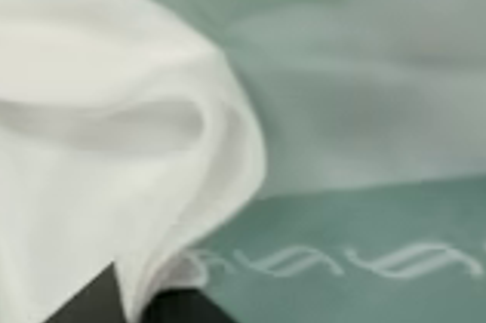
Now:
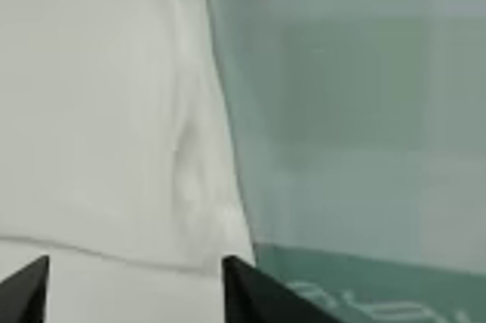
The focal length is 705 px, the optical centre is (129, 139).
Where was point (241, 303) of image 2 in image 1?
on the gripper
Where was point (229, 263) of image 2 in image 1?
on the gripper
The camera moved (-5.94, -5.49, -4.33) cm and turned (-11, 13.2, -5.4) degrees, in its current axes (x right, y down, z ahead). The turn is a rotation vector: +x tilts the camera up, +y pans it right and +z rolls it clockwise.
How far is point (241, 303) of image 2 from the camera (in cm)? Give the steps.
Same point in image 1: it moves with the camera, so can't triangulate
Estimated depth ≈ 17.4 cm
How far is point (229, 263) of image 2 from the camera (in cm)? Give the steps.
Same point in image 1: it moves with the camera, so can't triangulate
Estimated depth ≈ 19.1 cm
